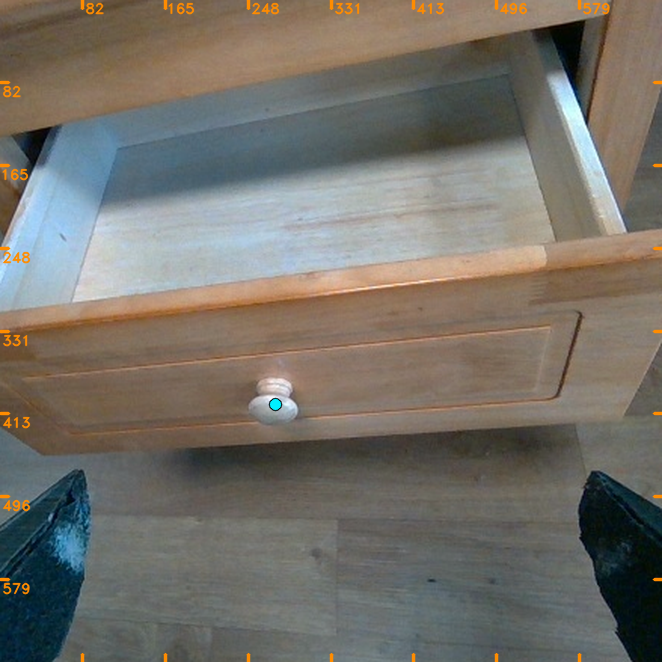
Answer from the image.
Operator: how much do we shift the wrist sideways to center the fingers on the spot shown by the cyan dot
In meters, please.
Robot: 0.008 metres left
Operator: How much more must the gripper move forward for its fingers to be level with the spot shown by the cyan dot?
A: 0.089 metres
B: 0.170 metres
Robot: B
